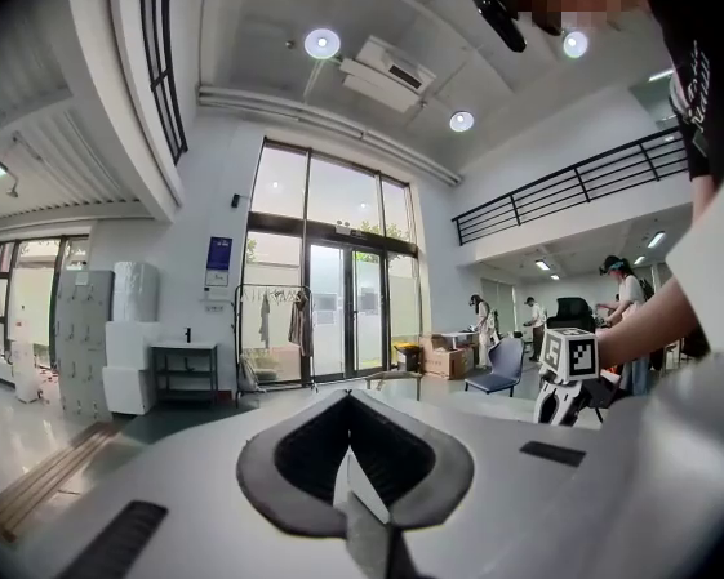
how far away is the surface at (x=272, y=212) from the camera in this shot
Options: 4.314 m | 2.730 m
2.730 m
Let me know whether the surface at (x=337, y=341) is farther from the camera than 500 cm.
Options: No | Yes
No
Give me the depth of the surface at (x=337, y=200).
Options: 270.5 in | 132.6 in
132.6 in
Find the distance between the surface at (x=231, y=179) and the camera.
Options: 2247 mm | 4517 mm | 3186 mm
2247 mm
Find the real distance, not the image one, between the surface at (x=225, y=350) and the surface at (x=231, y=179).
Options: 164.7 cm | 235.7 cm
235.7 cm
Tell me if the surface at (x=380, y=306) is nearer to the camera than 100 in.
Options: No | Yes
No
